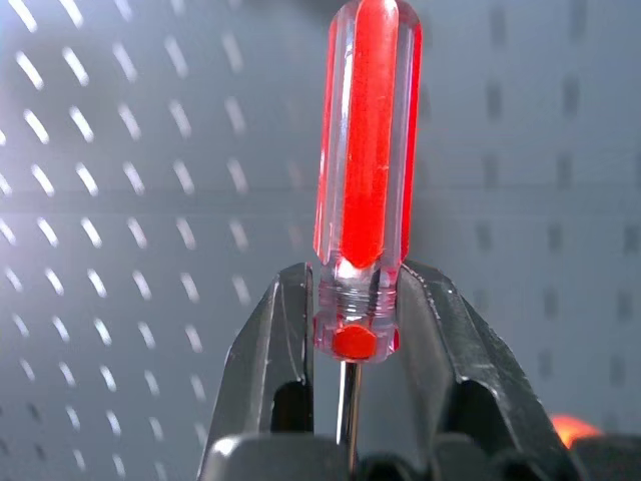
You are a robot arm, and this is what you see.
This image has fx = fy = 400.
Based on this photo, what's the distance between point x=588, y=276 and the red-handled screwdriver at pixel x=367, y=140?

10.8cm

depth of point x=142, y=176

17.4cm

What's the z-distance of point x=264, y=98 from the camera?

15.6cm

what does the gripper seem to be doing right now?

it seems to be holding a screwdriver by the handle between its two dark fingers.

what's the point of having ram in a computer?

it holds the data and programs the computer is using right now so the processor can get to them quickly.

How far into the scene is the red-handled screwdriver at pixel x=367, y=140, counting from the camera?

9.3cm

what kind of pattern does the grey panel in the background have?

it's covered in rows of small, evenly spaced slots, and the ones on the left look bright.

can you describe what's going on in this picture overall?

two dark gripper fingers are closed around a screwdriver with a clear and red handle and a thin metal shaft. behind it is a grey panel full of small slots, and there's a blurry orange-red thing near the lower right.

